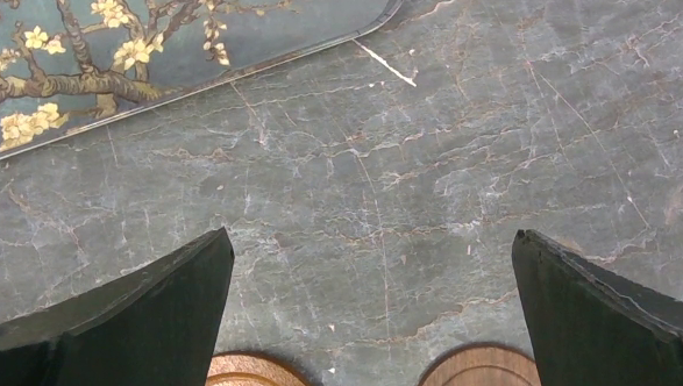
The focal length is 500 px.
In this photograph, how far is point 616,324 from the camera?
84 mm

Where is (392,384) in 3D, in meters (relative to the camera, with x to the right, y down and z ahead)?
(0.030, 0.110, 0.288)

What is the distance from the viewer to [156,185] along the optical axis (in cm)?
32.0

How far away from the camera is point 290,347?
0.297m

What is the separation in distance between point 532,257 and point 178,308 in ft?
0.286

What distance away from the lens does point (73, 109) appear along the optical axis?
328 millimetres

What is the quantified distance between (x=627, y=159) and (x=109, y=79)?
1.082 feet

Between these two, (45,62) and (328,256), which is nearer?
(328,256)

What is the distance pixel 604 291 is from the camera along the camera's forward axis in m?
0.092

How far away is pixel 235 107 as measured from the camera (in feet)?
1.063

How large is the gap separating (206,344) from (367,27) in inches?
9.50

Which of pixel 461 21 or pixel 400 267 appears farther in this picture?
pixel 461 21

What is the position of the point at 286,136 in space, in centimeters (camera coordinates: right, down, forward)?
(-3.4, -3.6, 31.8)

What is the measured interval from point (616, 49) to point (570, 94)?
44 mm

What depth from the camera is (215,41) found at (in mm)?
327

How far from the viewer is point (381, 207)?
0.306 metres

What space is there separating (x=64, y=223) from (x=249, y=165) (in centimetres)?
11.9

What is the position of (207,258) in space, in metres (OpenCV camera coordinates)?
(-0.034, 0.017, 0.131)

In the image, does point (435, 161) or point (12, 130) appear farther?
point (12, 130)

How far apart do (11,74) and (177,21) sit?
0.111 metres

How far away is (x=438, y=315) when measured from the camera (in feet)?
0.960
